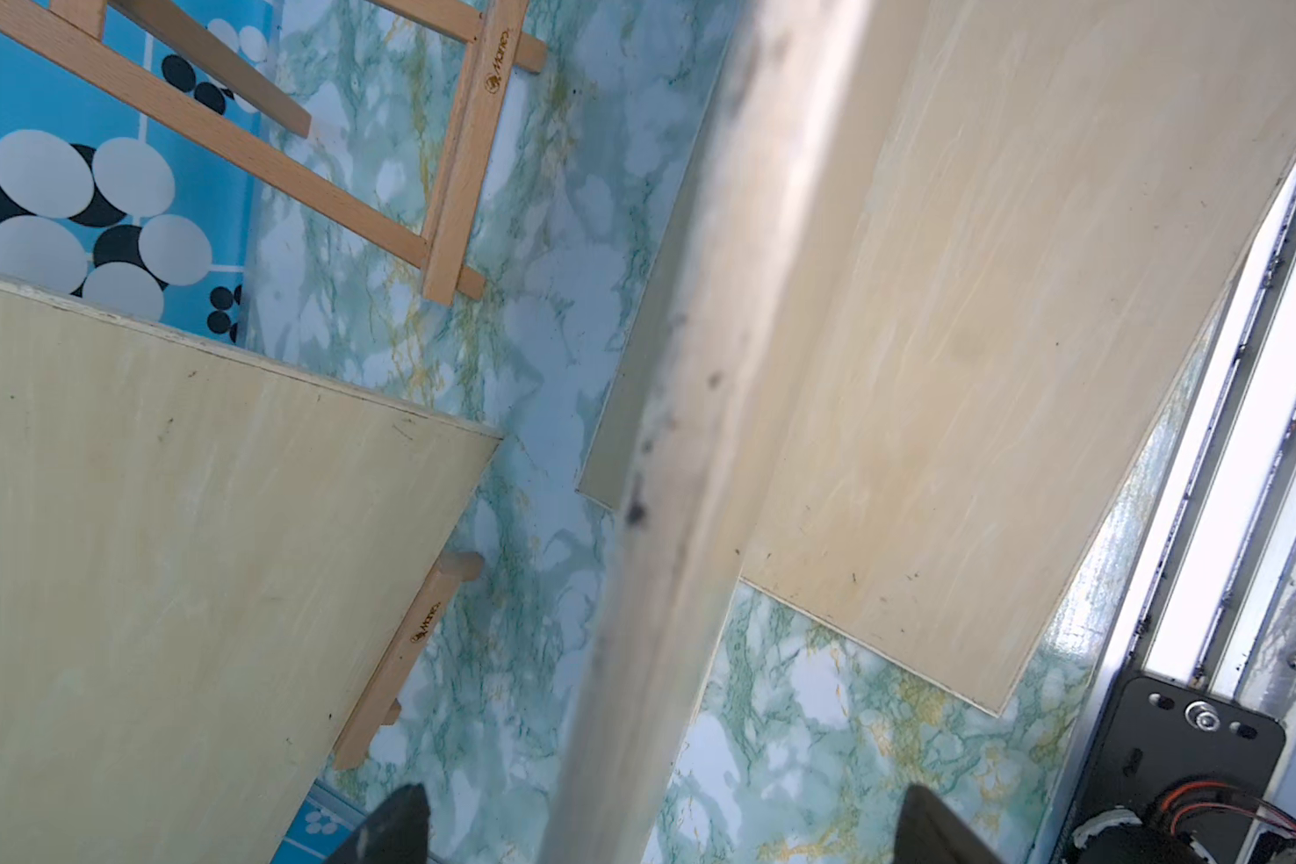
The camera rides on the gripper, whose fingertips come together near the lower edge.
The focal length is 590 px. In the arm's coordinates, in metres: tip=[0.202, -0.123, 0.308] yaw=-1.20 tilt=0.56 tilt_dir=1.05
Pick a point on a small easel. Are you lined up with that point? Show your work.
Small easel: at (61, 31)
Where the gripper would land: (821, 552)
Gap right in the picture ≈ -0.324 m
Gap up in the picture ≈ 0.244 m
Picture right, in the arm's axes = (cos(yaw), sin(yaw)) = (cos(-1.20), sin(-1.20)) = (0.362, -0.932)
Picture up, in the arm's axes = (-sin(yaw), cos(yaw)) = (0.932, 0.362)
Move = gap right × picture right + gap up × picture up = -0.324 × (0.362, -0.932) + 0.244 × (0.932, 0.362) = (0.110, 0.390) m
Target = tip + move = (0.202, -0.123) + (0.110, 0.390) = (0.312, 0.267) m
Length of the move = √(0.110² + 0.390²) = 0.405 m
Lined up (within 0.02 m)? 0.405 ≥ 0.02, so no
